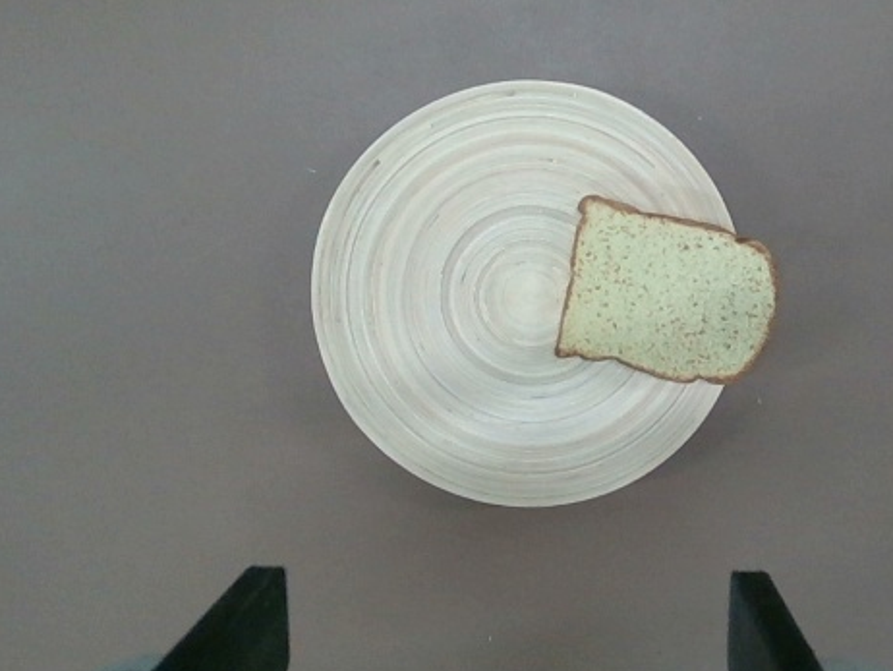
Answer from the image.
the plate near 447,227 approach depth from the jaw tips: 0.379 metres
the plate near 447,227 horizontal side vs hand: left
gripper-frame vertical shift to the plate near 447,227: up 0.083 metres
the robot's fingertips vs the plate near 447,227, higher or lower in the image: lower
